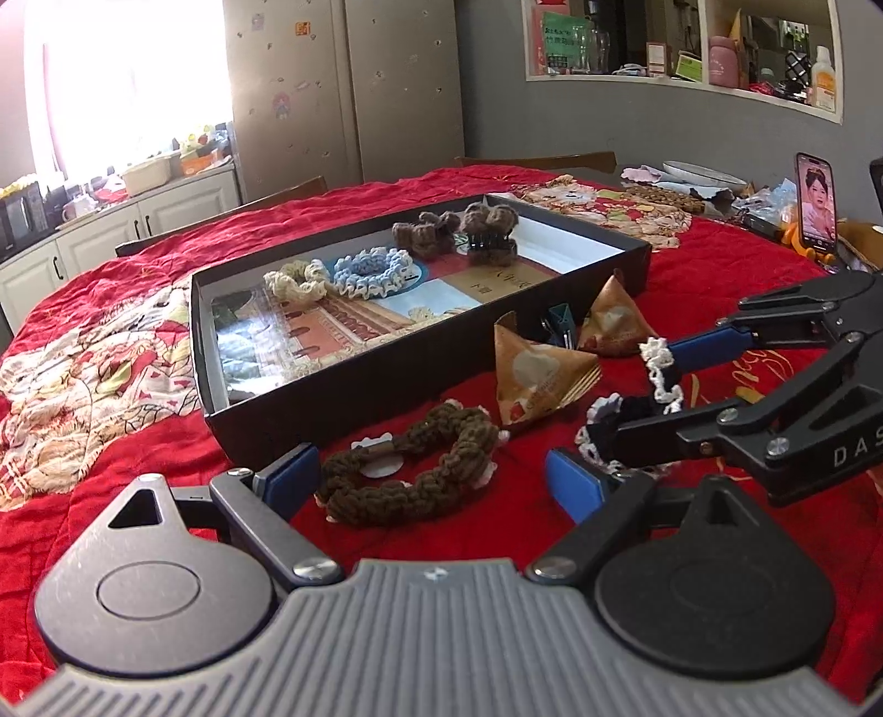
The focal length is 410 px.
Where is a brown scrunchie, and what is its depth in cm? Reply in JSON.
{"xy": [391, 504], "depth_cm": 14.6}
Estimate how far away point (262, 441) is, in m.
0.17
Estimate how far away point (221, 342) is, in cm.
26.7
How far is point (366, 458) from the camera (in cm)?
17.3
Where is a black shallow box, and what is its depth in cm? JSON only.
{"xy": [406, 372], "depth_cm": 19.8}
